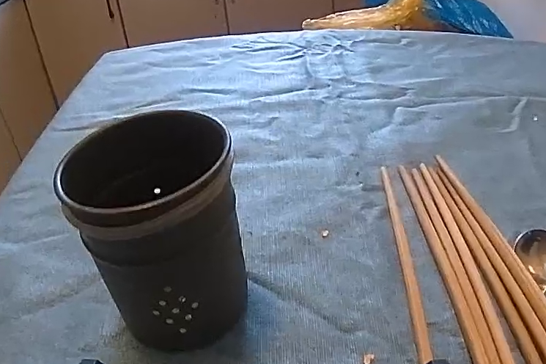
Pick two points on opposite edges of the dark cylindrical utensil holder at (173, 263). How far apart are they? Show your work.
Physical size ~ 12.3 cm
Edge pixels: (137, 115), (163, 349)
Apparent size = sqrt((163 - 137)**2 + (349 - 115)**2) = 235 px
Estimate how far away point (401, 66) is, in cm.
48.7
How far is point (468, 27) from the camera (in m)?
0.84
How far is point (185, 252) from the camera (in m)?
0.19
